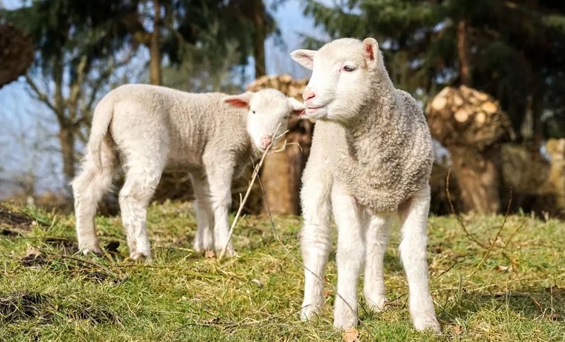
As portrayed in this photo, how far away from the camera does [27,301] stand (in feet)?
12.2

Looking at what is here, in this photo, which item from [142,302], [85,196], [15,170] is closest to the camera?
[142,302]

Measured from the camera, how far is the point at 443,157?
12407 mm

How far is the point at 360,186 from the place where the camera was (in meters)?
3.76

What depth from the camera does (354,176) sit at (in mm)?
3759

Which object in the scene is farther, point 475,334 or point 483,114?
point 483,114

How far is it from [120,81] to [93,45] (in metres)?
1.16

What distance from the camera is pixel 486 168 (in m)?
10.7

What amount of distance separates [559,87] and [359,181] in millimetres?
11201

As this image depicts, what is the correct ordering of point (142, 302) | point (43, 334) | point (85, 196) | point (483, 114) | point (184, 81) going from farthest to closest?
point (184, 81) → point (483, 114) → point (85, 196) → point (142, 302) → point (43, 334)

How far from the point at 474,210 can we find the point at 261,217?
3.97 meters

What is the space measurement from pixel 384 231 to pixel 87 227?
2.47 metres

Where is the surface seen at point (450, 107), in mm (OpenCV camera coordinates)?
(2532, -959, 10027)

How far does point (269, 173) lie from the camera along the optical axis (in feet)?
31.2

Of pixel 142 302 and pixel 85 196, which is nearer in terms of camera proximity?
pixel 142 302

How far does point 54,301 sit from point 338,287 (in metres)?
1.61

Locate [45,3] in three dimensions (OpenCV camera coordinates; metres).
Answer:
(-4.27, -3.02, 12.02)

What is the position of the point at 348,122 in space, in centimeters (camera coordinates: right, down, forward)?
(36, -27, 367)

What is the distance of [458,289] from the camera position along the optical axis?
450 cm

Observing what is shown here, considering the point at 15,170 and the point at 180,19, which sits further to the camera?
the point at 15,170

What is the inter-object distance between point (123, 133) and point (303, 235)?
1964mm

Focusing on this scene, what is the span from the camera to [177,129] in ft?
19.0

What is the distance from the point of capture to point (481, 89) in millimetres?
13291
